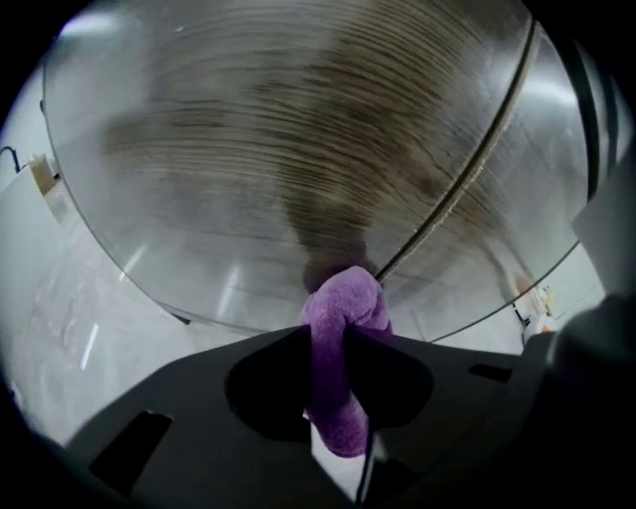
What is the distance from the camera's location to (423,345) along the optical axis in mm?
59

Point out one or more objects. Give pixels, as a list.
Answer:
- cloth [344,298]
